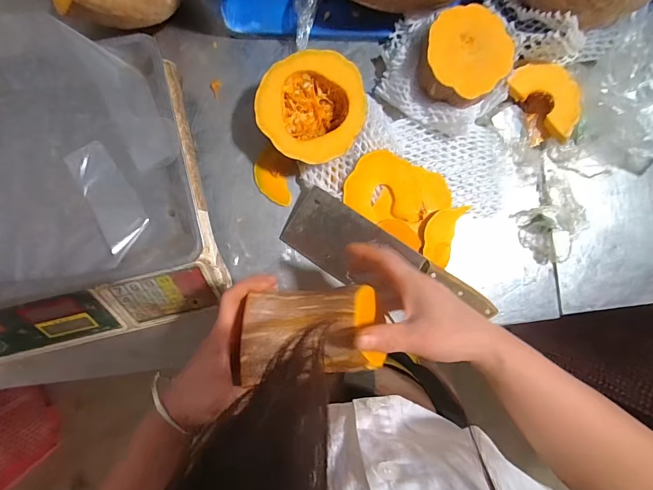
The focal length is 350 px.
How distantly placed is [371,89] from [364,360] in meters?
0.386

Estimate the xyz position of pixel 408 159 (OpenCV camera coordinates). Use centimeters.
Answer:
(11.8, -12.3, 49.6)

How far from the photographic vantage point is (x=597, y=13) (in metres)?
0.410

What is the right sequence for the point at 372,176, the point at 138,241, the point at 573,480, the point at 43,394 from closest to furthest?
1. the point at 573,480
2. the point at 138,241
3. the point at 372,176
4. the point at 43,394

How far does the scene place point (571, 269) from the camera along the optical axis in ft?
1.723

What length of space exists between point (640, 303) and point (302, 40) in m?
0.646

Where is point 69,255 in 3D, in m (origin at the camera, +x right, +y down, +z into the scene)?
(-0.262, 0.010, 0.363)

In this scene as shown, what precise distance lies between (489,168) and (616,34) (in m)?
0.259

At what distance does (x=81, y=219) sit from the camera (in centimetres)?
36.5

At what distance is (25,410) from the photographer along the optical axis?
111.5 centimetres

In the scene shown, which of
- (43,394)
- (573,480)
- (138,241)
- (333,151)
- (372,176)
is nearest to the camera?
(573,480)

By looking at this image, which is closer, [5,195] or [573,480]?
[573,480]

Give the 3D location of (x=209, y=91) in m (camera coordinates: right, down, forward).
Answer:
(-0.161, -0.212, 0.482)

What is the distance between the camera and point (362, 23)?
1.635 ft

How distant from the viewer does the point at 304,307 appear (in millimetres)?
322

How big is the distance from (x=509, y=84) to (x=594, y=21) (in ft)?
0.360

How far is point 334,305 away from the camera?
1.033 feet

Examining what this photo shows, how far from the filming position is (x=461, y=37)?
0.438 m

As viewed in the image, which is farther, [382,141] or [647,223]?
[647,223]

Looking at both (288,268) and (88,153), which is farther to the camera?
(288,268)

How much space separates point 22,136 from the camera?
365 millimetres

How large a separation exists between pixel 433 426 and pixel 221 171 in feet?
1.282

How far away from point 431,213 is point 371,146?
0.401 feet
